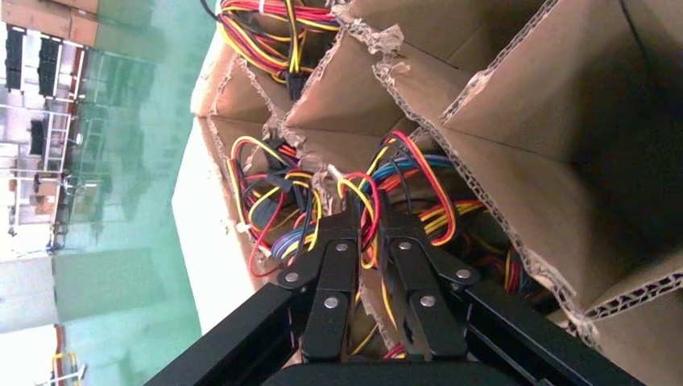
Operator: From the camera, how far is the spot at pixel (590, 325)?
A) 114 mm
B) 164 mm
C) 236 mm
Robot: A
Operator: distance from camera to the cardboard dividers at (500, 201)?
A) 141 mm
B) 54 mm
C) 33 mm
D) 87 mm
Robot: A
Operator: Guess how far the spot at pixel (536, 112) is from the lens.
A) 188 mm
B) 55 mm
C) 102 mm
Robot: A
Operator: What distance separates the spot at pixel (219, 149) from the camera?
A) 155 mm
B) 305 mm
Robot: B
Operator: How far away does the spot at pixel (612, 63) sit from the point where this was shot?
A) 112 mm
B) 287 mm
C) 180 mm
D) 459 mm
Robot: C
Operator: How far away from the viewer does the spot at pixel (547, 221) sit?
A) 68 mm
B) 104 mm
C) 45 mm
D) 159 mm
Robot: D
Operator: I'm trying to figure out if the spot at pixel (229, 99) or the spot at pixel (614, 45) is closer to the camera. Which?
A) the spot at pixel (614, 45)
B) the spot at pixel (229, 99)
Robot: A
